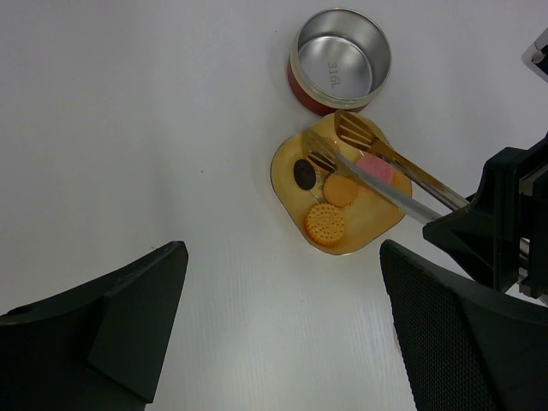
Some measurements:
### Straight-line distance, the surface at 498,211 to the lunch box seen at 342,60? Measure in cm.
roughly 29.4 cm

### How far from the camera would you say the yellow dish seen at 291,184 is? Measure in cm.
roughly 38.0 cm

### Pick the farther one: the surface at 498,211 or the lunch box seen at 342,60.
the lunch box seen at 342,60

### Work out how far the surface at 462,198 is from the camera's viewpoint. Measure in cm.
roughly 28.9 cm

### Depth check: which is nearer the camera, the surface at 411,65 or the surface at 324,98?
the surface at 324,98

